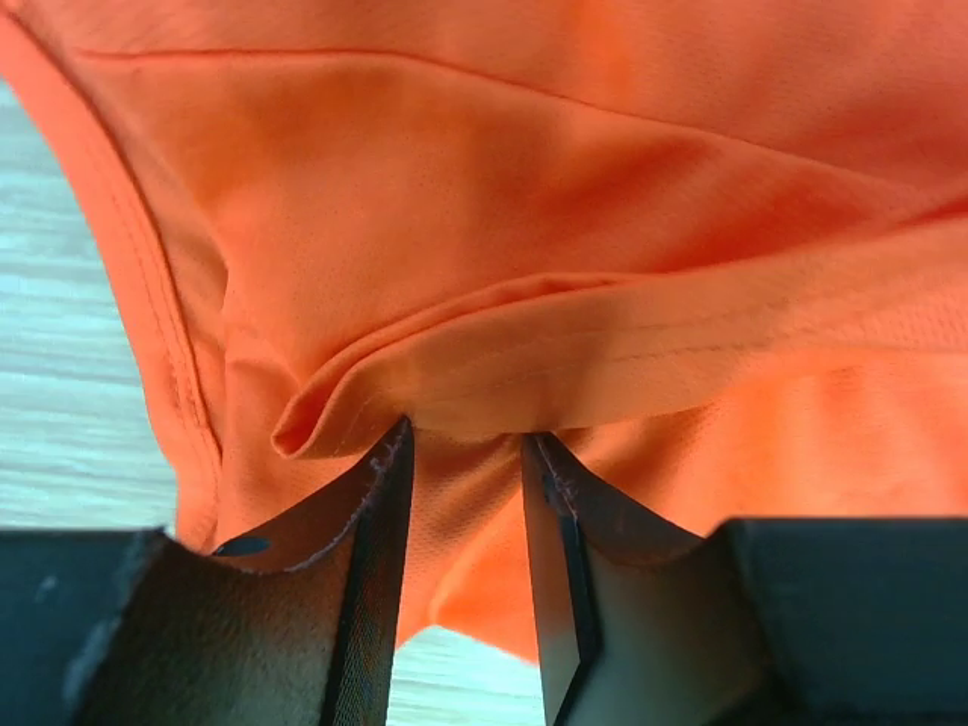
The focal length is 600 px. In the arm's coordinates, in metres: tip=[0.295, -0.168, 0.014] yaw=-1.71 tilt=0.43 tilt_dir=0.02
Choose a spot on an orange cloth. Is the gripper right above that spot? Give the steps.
Orange cloth: at (660, 233)
Where the gripper would land: (471, 438)
Error right in the image ≈ 0.040 m
Error up in the image ≈ 0.051 m
Image right, in the arm's axes = (cos(yaw), sin(yaw)) = (cos(-1.71), sin(-1.71)) = (-0.139, -0.990)
Image up, in the arm's axes = (-sin(yaw), cos(yaw)) = (0.990, -0.139)
Move = error right · image right + error up · image up = 0.040 · (-0.139, -0.990) + 0.051 · (0.990, -0.139) = (0.045, -0.047) m
New position = tip + move = (0.295, -0.168) + (0.045, -0.047) = (0.340, -0.215) m
Distance to move = √(0.045² + (-0.047)²) = 0.065 m
Lined up (within 0.02 m)? 0.065 ≥ 0.02, so no
